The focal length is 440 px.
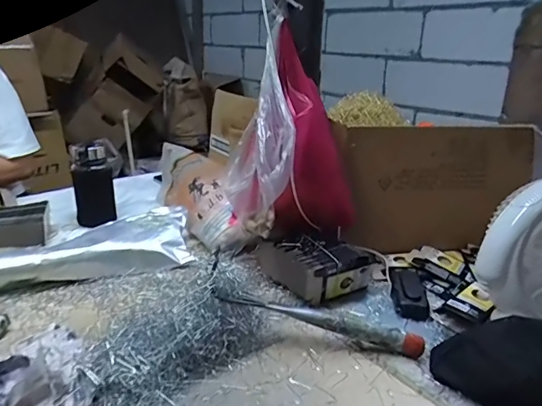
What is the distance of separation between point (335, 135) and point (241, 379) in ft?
1.38

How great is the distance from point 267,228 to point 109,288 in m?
0.28

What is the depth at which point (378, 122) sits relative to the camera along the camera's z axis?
117.5cm

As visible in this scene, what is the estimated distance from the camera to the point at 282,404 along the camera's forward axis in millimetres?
498

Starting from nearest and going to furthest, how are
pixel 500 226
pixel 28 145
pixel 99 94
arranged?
pixel 500 226 → pixel 28 145 → pixel 99 94

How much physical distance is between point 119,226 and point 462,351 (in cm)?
59.4

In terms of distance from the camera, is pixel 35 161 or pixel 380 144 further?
pixel 35 161

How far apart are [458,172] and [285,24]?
1.305ft

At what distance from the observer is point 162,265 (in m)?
0.77

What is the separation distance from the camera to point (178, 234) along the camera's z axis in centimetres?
83.3

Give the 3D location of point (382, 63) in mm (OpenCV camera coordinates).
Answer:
(541, -680, 2127)

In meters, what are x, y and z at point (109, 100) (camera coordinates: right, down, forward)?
(-0.915, -0.581, 2.467)

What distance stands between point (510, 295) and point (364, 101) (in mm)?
723

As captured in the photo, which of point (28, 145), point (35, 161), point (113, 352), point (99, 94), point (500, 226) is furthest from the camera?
point (99, 94)

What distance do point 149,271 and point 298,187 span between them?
0.30m

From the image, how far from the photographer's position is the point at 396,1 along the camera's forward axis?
2.06m

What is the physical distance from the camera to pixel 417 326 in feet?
2.08

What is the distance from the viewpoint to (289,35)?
67.1 centimetres

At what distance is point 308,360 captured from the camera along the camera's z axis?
22.07 inches

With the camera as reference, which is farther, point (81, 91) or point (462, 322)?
point (81, 91)

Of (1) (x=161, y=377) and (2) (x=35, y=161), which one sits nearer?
(1) (x=161, y=377)

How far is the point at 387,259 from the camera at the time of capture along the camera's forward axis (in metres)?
0.79

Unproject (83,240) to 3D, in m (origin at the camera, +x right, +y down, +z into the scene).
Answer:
(-0.326, 0.065, 0.759)
